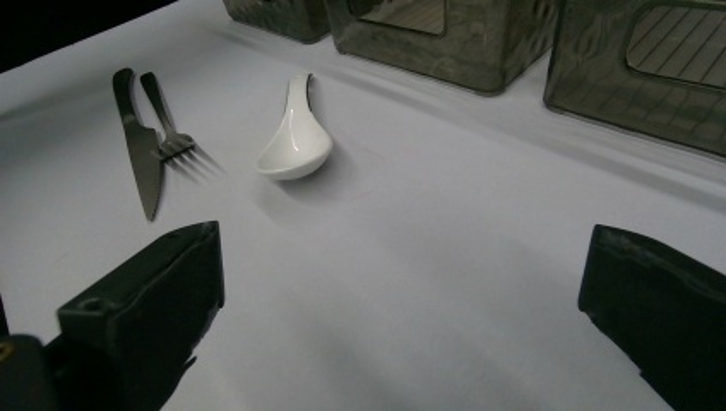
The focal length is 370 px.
How far does the camera sit from the fork located at [166, 127]? Use millimeters. Reply in plain English.
Answer: Looks like 268 mm.
the depth at the knife located at [141, 151]? Use millimeters. Reply in plain English.
Answer: Somewhere near 254 mm.
Tell me the distance from the viewpoint to the white spoon located at [295, 141]. Use millimeters. Reply in plain English.
Answer: Estimated at 216 mm.
How far does the spot at pixel [57, 279] lie from the point of view of this shot? Use millimeters. Reply in plain English.
Answer: Somewhere near 192 mm.
